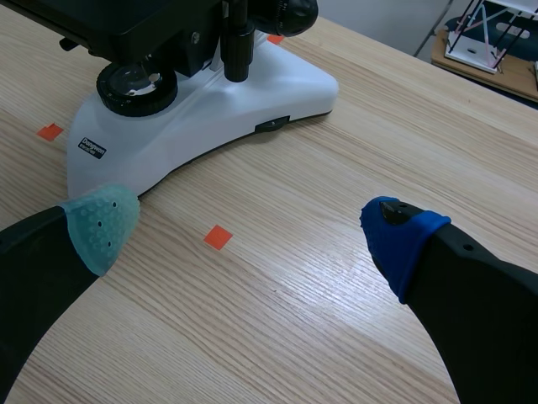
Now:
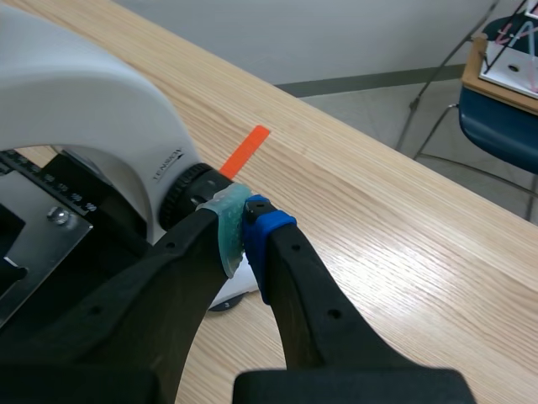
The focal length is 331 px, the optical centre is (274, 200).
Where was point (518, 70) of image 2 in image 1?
[475, 52]
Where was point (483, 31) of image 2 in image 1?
[445, 24]
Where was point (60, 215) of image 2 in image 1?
out of view
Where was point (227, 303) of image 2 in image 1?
[273, 122]
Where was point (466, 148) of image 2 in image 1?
hidden
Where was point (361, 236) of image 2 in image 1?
[374, 96]
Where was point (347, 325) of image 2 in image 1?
on the gripper
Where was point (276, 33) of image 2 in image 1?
hidden
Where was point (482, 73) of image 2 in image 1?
[447, 53]
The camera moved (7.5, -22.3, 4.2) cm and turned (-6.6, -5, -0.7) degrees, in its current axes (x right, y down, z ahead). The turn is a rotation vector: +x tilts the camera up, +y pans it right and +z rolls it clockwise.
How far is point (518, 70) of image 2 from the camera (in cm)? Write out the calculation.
Match in image 1: (475, 52)
Lens distortion: small
Without the rotation = (475, 52) rotated by (6.6, 5, 0.7) degrees = (534, -5)
Disparity in y = -5 - 70 = -75 px
Pixels from centre = -5 - 200 = -205 px
Depth = (focal length * move down - pixels from centre * move ahead) / disparity = (331 * (-22.3) - (-205) * 4.2) / (-75) = (-7381.3 - (-861)) / (-75) = -6520.3 / (-75) = 86.9 cm
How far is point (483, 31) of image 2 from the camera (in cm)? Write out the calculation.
Match in image 1: (445, 24)
Lens distortion: small
Without the rotation = (445, 24) rotated by (6.6, 5, 0.7) degrees = (501, -37)
Disparity in y = -37 - 31 = -68 px
Pixels from centre = -37 - 200 = -237 px
Depth = (focal length * move down - pixels from centre * move ahead) / disparity = (331 * (-22.3) - (-237) * 4.2) / (-68) = (-7381.3 - (-995.4)) / (-68) = -6385.9 / (-68) = 93.9 cm
